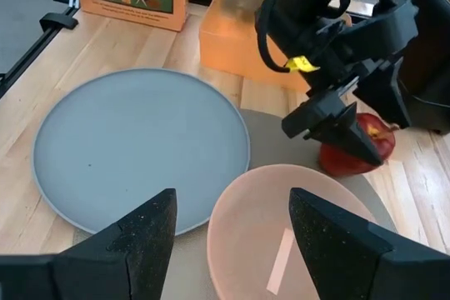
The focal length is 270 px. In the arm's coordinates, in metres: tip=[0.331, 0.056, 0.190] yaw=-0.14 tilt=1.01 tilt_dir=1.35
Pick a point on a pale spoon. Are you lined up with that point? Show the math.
Pale spoon: at (282, 254)
Where the gripper would land, going straight down: (195, 289)
Offset right in the picture ≈ 0.094 m
Offset up in the picture ≈ 0.037 m
Picture right, in the arm's axes = (cos(yaw), sin(yaw)) = (cos(-0.14), sin(-0.14)) = (0.990, -0.140)
Picture up, in the arm's axes = (-sin(yaw), cos(yaw)) = (0.140, 0.990)
Move = offset right · picture right + offset up · picture up = 0.094 · (0.990, -0.140) + 0.037 · (0.140, 0.990) = (0.098, 0.023) m
New position = tip + move = (0.331, 0.056) + (0.098, 0.023) = (0.429, 0.079) m
Length of the move = √(0.098² + 0.023²) = 0.101 m
Lined up (within 0.02 m)? 0.101 ≥ 0.02, so no
